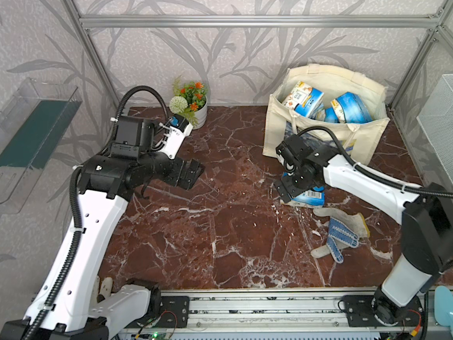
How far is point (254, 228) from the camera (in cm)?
90.0
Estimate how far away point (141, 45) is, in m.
1.051
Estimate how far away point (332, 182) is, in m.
0.604
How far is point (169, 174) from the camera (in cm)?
62.2
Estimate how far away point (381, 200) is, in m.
0.515
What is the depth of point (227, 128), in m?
1.154
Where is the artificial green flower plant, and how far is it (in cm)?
(187, 100), 105.5 cm
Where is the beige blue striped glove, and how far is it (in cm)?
(348, 229), 87.1 cm
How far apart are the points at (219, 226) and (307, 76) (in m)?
0.572
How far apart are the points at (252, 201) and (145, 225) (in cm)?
34.8
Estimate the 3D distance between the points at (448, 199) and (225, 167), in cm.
69.8
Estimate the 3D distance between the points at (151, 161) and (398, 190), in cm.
46.1
